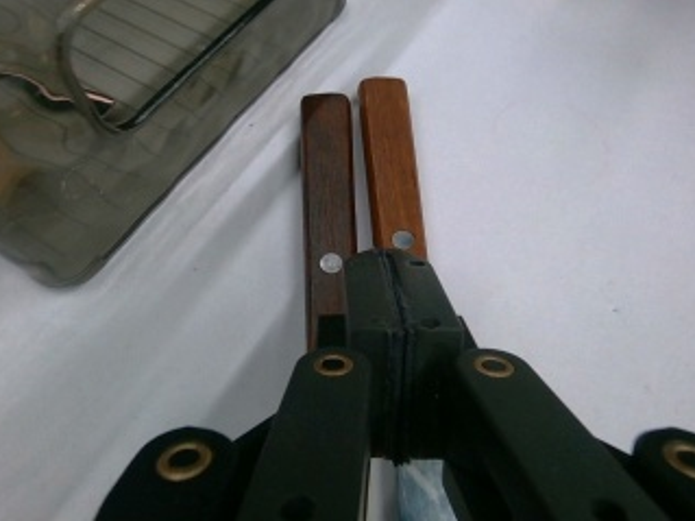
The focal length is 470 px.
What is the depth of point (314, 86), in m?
0.168
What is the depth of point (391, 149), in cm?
14.4
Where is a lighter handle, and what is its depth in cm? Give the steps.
Position in the image: (393, 162)
Opposite edges: (366, 172), (415, 166)
Size in pixels = sqrt((415 - 366)**2 + (172 - 166)**2) = 49 px
Actual size ~ 1.5 cm
Depth = focal length * actual size / size in pixels = 470 * 1.5 / 49 = 14.4 cm
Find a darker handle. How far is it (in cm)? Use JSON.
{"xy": [325, 182], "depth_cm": 13.7}
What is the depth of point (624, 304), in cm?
13.6
